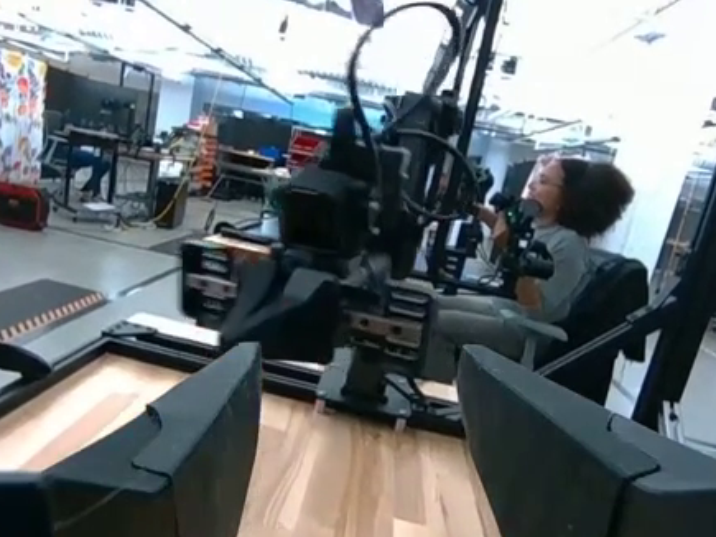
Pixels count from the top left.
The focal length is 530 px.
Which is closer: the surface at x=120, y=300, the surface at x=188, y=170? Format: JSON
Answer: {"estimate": "surface at x=120, y=300"}
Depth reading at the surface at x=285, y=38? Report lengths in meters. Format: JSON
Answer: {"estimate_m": 5.23}
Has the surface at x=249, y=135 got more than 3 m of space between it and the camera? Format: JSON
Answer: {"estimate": true}
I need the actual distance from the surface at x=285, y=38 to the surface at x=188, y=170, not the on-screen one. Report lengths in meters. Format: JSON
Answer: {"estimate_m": 1.62}
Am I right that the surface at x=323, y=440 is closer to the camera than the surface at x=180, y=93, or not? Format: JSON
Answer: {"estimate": true}
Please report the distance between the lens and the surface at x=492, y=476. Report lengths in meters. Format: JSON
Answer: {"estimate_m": 0.09}
